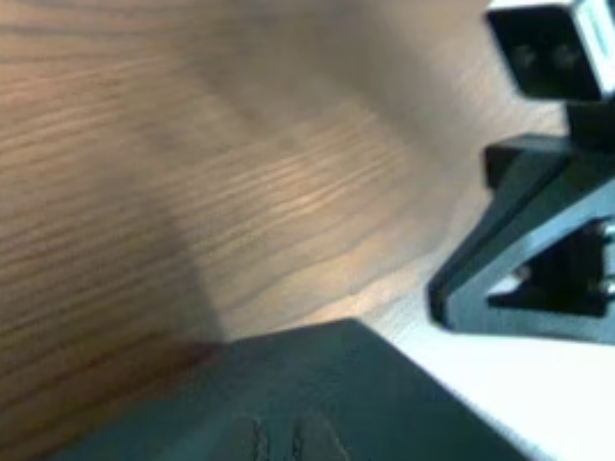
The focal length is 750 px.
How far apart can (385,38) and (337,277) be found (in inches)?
8.01

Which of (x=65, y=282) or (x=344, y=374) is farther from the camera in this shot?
(x=65, y=282)

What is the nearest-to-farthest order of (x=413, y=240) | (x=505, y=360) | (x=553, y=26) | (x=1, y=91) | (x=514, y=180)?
(x=553, y=26)
(x=514, y=180)
(x=1, y=91)
(x=413, y=240)
(x=505, y=360)

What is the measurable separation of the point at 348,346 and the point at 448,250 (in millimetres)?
268

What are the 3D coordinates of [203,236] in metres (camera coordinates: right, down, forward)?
(-0.053, 0.003, 0.383)

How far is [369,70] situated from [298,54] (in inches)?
2.93

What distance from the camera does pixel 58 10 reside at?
343mm

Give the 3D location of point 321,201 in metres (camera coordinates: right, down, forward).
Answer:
(0.008, -0.018, 0.457)

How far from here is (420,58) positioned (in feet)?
1.915

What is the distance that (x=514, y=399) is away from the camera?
581mm

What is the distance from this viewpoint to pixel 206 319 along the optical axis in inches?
14.65

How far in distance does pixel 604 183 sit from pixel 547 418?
1.332 feet

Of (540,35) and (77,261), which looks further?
(77,261)

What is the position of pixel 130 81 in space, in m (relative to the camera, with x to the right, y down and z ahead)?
(-0.089, -0.074, 0.366)

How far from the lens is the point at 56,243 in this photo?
0.319 meters

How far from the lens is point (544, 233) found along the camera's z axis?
0.250 m

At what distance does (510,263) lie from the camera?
24.9 centimetres

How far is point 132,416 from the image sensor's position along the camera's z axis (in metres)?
0.314

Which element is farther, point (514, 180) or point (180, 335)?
point (180, 335)

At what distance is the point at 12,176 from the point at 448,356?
328 millimetres

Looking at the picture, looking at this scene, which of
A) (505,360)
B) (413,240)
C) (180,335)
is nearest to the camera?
(180,335)

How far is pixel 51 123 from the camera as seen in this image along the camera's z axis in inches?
12.91

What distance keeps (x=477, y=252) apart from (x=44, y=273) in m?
0.178
